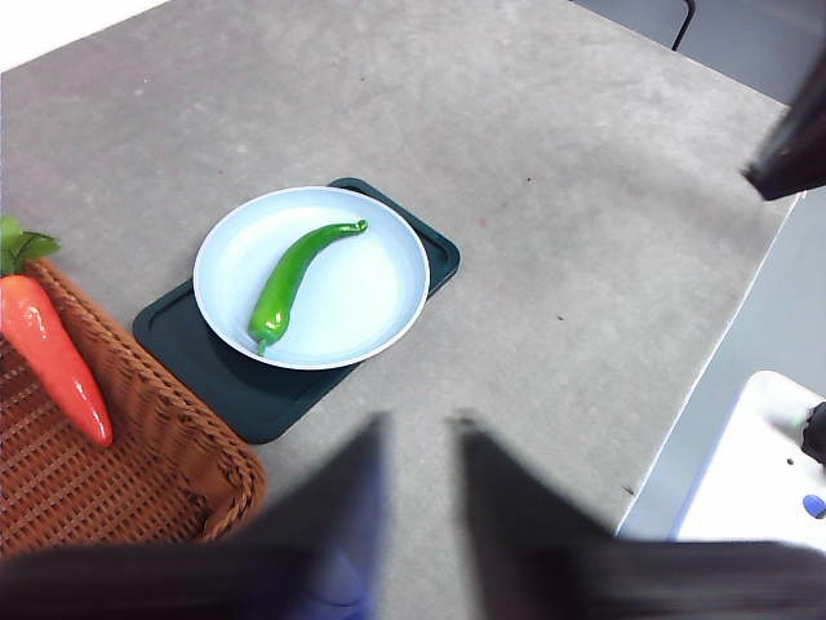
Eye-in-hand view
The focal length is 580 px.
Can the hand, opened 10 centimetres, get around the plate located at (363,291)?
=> no
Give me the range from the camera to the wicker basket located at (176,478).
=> 41.6 centimetres
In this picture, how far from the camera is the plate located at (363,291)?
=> 53.7 centimetres
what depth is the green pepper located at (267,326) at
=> 47.8 centimetres
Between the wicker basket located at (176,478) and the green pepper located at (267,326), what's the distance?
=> 13.2 centimetres
